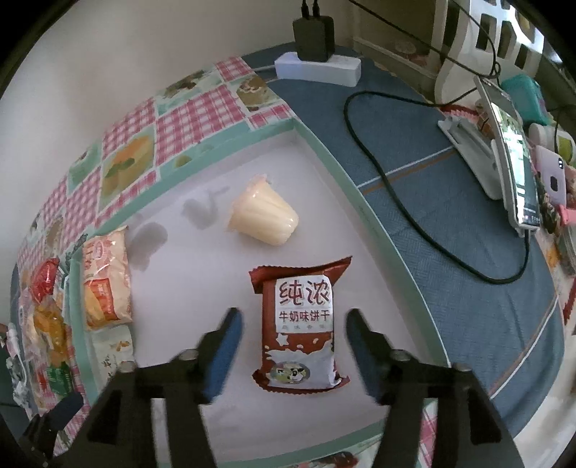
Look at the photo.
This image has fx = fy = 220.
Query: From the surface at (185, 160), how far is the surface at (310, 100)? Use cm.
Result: Around 15.7 cm, point to point.
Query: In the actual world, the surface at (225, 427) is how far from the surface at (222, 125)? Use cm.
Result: Roughly 29.3 cm.
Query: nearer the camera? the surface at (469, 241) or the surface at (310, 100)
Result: The surface at (469, 241) sits closer.
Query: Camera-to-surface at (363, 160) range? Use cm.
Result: The camera is 17.5 cm from the surface at (363, 160).
